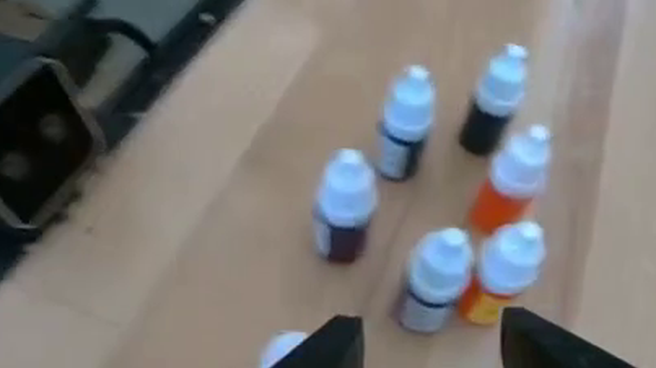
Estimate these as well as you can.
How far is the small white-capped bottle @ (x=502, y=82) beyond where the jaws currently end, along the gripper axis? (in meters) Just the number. 0.106
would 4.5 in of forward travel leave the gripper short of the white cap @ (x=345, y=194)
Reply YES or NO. NO.
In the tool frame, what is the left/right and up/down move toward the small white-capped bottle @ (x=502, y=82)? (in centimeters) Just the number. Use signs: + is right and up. [3.3, 4.1]
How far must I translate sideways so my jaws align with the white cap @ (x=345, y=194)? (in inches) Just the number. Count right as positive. -0.9
